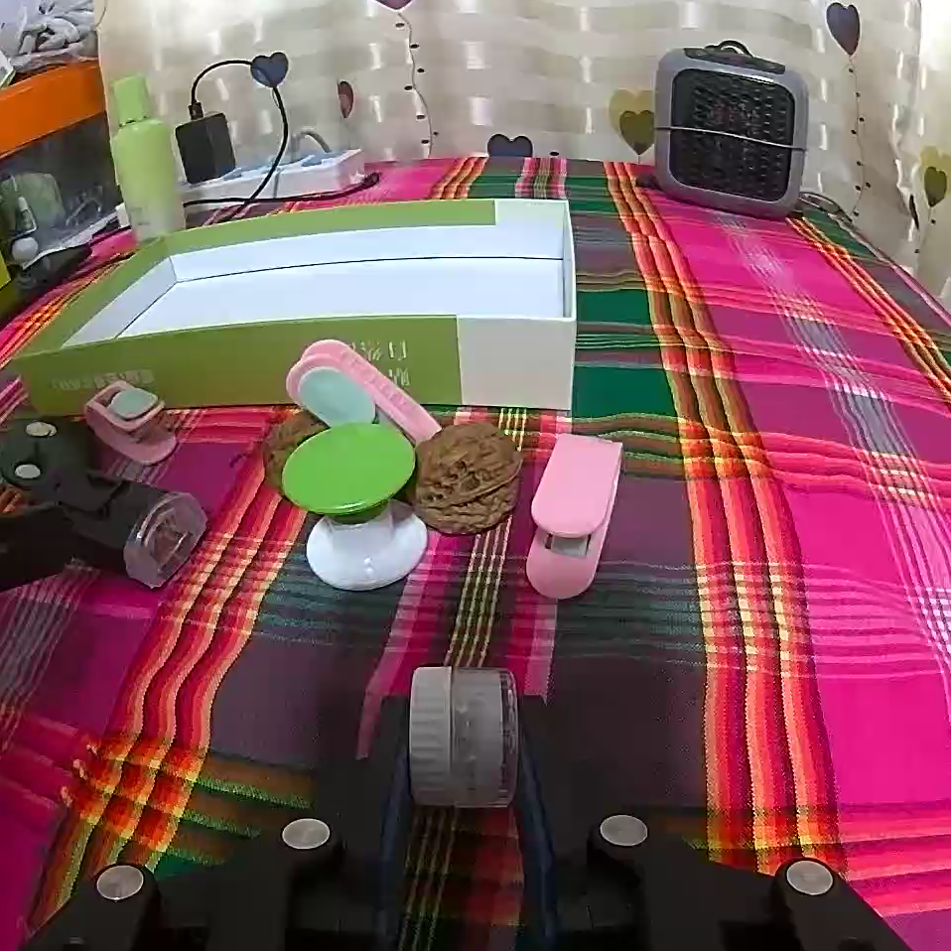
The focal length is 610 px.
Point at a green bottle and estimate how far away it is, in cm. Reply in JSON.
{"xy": [142, 144], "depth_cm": 34.8}
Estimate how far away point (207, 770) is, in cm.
12.6
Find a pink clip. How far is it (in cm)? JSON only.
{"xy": [572, 502], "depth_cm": 14.2}
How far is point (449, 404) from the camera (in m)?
0.210
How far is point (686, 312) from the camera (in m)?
0.253
